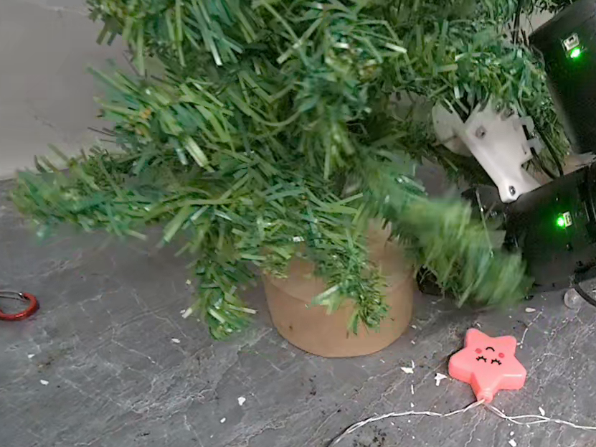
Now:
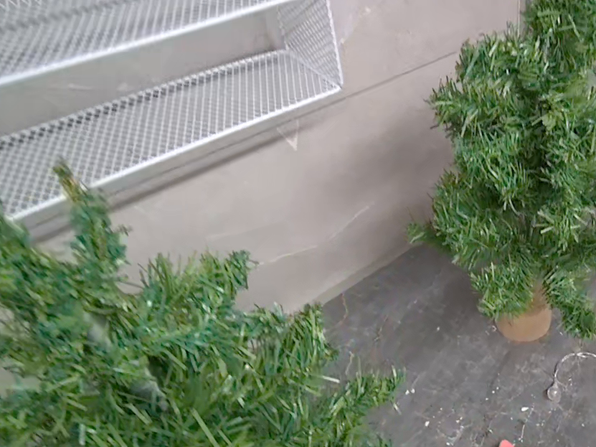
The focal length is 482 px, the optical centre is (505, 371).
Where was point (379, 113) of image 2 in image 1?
out of view
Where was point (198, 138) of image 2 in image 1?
out of view
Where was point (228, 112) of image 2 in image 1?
out of view
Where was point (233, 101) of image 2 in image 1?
out of view
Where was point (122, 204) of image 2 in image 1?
out of view
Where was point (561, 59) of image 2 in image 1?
out of view
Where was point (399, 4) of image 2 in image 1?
out of view
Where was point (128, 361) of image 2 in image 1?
out of view
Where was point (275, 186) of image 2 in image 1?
out of view
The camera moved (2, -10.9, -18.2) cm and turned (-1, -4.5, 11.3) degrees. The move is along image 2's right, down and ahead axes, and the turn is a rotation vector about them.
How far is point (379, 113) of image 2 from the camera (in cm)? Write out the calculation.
In image 1: out of view, so can't triangulate
Depth: about 67.9 cm
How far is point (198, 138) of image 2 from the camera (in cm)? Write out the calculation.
In image 1: out of view, so can't triangulate
Depth: about 42.5 cm
